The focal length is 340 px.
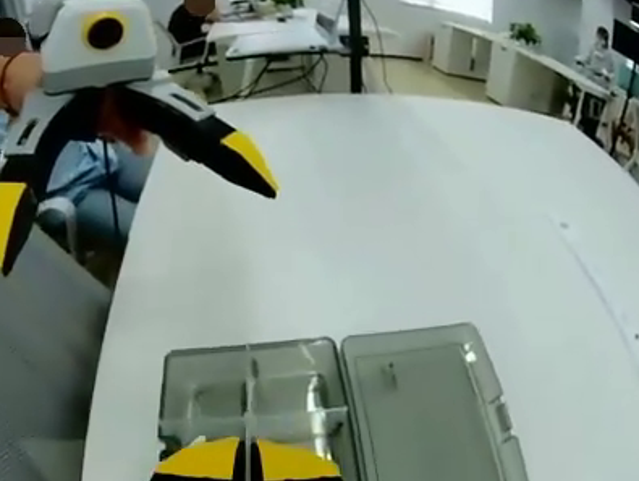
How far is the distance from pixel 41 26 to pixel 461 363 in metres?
0.370

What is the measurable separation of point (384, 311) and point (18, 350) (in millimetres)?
315

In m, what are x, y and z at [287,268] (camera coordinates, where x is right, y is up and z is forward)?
(-0.031, -0.026, 0.329)

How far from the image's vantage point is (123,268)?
32.1 centimetres

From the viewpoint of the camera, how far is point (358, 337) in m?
0.229

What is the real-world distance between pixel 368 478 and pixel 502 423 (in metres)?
0.109

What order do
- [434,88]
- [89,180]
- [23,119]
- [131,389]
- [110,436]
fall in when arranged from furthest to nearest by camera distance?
1. [434,88]
2. [89,180]
3. [131,389]
4. [110,436]
5. [23,119]

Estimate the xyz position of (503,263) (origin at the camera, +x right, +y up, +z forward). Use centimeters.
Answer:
(21.3, -1.8, 35.2)

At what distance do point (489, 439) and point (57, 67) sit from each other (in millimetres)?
369

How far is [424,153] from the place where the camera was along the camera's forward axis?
53.1 cm

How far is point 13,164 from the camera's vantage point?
0.410 feet

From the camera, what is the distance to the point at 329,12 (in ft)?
2.500

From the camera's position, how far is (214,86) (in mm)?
3209

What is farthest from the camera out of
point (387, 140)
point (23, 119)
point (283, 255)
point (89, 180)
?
point (89, 180)

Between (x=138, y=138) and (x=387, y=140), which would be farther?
(x=387, y=140)

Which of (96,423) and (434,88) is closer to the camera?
(96,423)

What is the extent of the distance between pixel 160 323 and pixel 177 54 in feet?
11.301

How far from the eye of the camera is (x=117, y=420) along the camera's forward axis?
0.656ft

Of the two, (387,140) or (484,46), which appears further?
(484,46)

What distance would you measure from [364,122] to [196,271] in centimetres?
43.8

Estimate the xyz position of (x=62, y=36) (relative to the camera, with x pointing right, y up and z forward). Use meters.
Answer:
(-0.137, 0.128, 0.131)

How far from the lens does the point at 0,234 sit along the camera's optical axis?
0.105 m

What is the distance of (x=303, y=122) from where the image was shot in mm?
602
